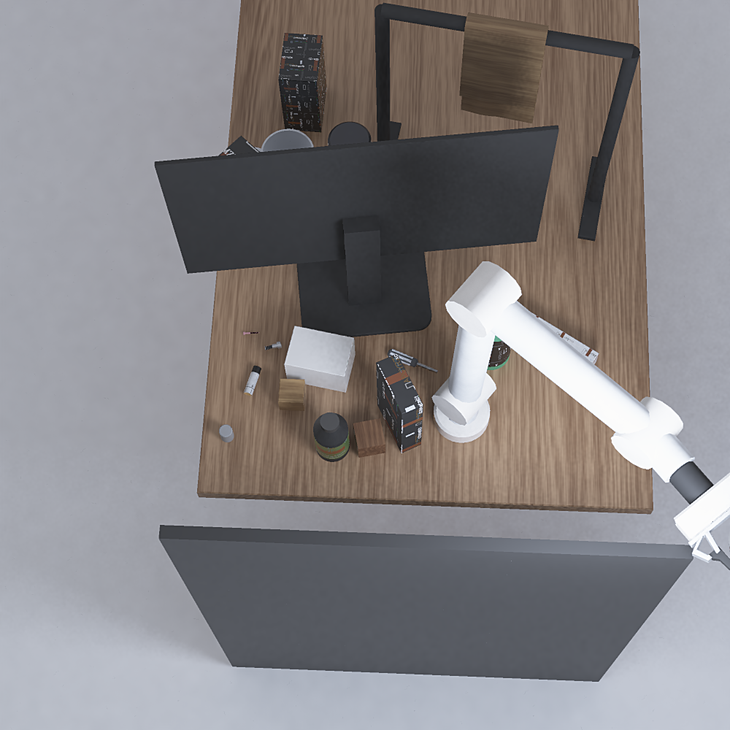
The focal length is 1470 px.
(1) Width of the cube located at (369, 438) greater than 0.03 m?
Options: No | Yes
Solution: Yes
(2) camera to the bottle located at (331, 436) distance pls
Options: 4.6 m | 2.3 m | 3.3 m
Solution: 2.3 m
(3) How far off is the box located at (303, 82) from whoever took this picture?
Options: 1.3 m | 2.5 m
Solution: 2.5 m
